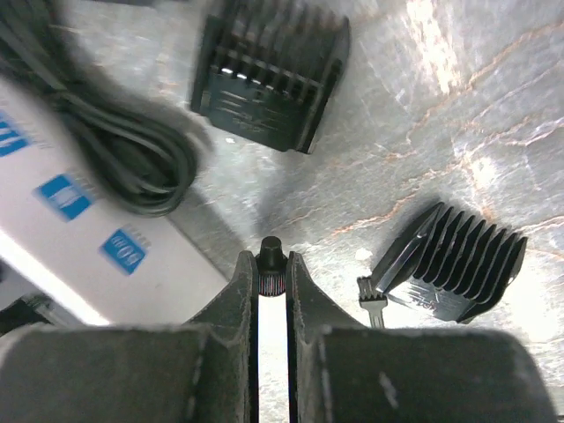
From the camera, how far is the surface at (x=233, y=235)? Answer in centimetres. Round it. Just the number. 16
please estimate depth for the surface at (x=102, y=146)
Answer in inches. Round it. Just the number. 5
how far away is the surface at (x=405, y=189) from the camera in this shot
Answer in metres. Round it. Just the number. 0.14
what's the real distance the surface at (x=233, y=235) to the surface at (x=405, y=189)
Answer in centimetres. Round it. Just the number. 8
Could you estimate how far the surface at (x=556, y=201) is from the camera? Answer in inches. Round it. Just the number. 5
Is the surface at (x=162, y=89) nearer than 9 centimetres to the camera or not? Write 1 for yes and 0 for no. 0
